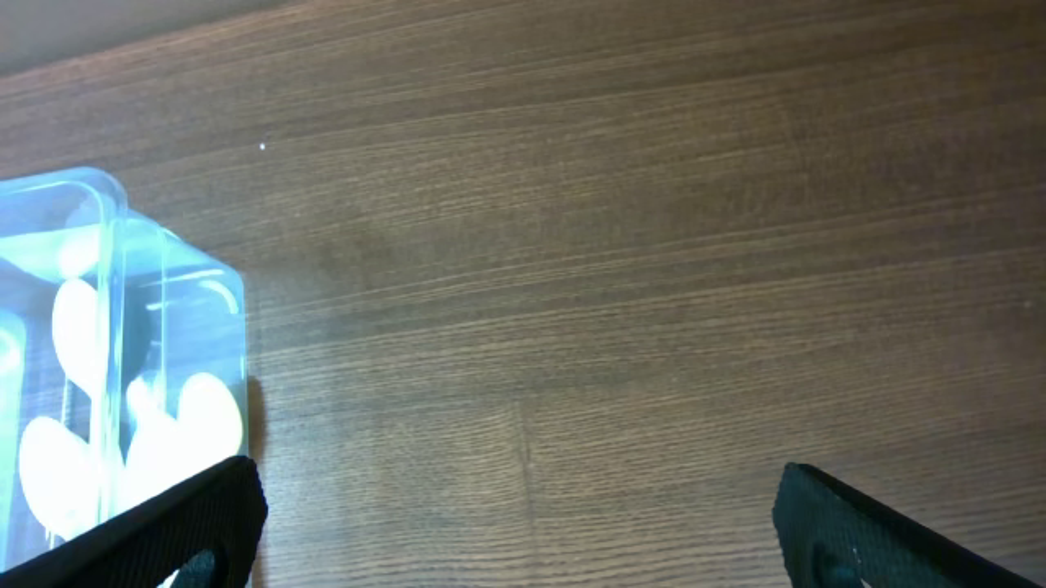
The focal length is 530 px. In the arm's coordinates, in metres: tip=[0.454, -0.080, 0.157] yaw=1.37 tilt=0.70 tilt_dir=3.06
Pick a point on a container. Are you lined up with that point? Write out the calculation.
Container: pixel (121, 302)
Spot straight below the gripper: (551, 455)
Offset right in the picture ≈ -0.163 m
Offset up in the picture ≈ 0.056 m
Picture right, in the arm's axes = (cos(yaw), sin(yaw)) = (cos(1.37), sin(1.37)) = (0.199, 0.980)
Picture up, in the arm's axes = (-sin(yaw), cos(yaw)) = (-0.980, 0.199)
Move = offset right × picture right + offset up × picture up = -0.163 × (0.199, 0.980) + 0.056 × (-0.980, 0.199) = (-0.087, -0.149) m
Goal = tip + move = (0.454, -0.080) + (-0.087, -0.149) = (0.367, -0.229) m
Distance to move = √((-0.087)² + (-0.149)²) = 0.173 m
Lined up (within 0.02 m)? 0.173 ≥ 0.02, so no
